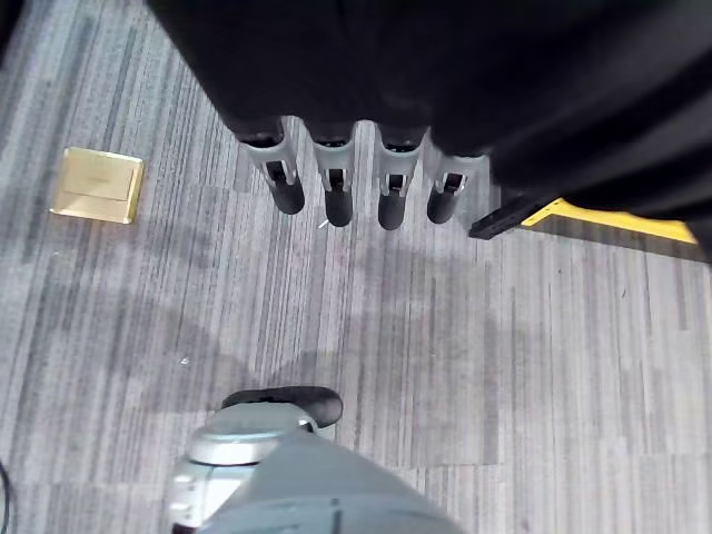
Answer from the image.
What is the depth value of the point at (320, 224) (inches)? About 23.7 inches
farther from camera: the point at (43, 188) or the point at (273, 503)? The point at (43, 188)
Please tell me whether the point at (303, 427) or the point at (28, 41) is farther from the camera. The point at (28, 41)
